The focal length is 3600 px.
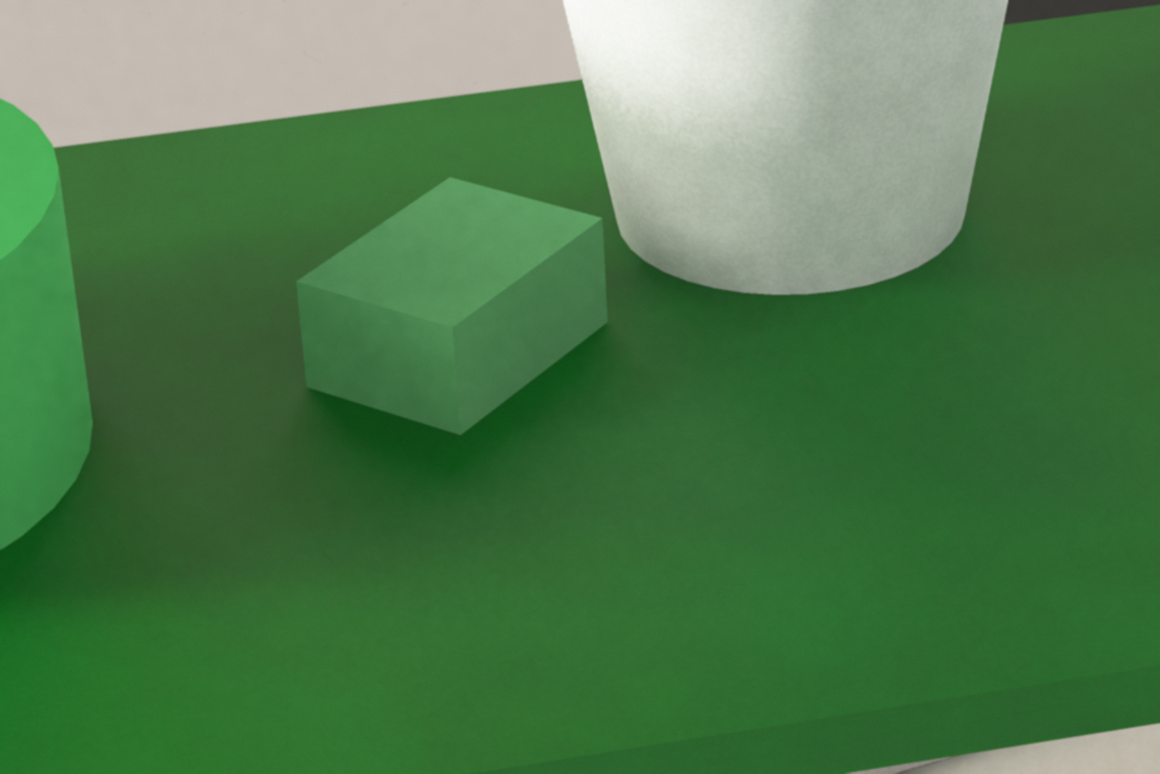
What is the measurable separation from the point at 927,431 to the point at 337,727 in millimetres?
121

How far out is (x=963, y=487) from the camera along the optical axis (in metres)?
0.578

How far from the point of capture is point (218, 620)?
0.555 meters

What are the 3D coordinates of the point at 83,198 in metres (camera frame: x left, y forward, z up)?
(0.094, 0.683, 0.036)

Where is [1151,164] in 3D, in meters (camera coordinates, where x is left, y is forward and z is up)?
(-0.107, 0.674, 0.042)

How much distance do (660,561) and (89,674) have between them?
90 mm

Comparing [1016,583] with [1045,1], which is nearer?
[1016,583]

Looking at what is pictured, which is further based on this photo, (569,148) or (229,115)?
(229,115)

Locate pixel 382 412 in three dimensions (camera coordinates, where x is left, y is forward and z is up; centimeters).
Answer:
(3.3, 60.8, -0.4)

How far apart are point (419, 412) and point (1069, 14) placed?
530 mm

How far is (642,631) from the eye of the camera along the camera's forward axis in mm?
547

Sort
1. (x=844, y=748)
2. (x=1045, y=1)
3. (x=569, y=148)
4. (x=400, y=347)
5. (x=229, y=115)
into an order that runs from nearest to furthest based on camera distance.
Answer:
(x=844, y=748), (x=400, y=347), (x=569, y=148), (x=1045, y=1), (x=229, y=115)

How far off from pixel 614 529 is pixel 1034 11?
22.40 inches

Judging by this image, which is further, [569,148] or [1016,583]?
[569,148]

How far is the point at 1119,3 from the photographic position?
3.497ft

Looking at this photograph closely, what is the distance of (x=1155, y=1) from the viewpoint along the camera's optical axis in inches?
41.32

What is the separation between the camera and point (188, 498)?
587mm

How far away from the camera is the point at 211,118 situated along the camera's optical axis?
295.9cm

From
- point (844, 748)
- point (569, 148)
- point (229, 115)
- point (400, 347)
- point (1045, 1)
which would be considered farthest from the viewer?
point (229, 115)

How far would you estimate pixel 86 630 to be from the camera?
55.4cm

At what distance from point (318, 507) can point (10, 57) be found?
2557 millimetres

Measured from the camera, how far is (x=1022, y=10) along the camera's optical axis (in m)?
1.114

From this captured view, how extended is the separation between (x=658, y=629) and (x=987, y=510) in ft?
0.199
